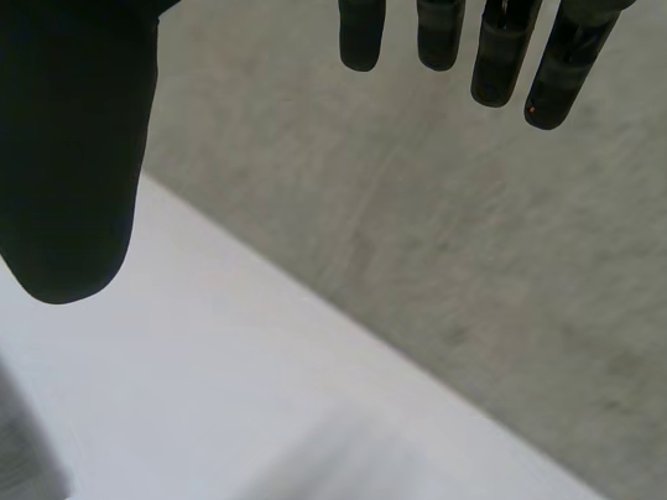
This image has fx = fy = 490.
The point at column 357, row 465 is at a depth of 486 mm.
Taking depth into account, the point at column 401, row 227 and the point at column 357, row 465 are 323 mm apart.
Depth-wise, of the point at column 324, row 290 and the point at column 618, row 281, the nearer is the point at column 618, row 281.
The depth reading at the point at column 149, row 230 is 692 mm.
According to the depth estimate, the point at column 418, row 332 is 689 mm from the camera.
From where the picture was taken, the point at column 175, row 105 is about 839 mm away.
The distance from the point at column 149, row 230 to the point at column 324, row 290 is 268 mm.
